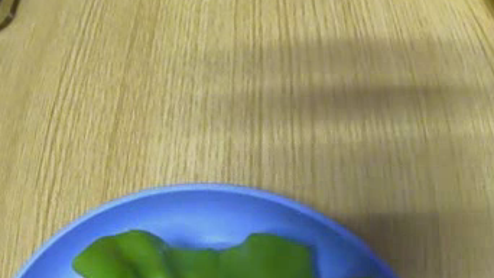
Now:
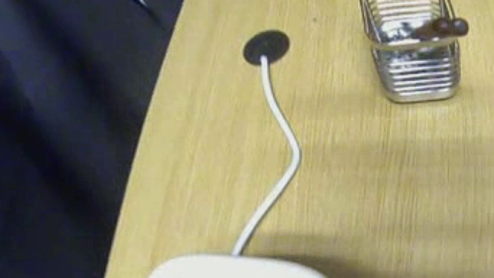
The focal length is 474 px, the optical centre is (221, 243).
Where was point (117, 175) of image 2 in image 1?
out of view
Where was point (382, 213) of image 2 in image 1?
out of view
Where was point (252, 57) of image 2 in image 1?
out of view
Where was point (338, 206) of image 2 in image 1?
out of view
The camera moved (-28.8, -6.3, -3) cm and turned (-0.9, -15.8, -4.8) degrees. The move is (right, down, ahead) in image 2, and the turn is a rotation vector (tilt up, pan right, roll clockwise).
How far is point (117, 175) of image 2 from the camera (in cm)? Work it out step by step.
Same point in image 1: out of view, so can't triangulate
Estimated depth ≈ 91.6 cm
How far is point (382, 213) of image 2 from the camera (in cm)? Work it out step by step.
Same point in image 1: out of view, so can't triangulate
Estimated depth ≈ 39.8 cm
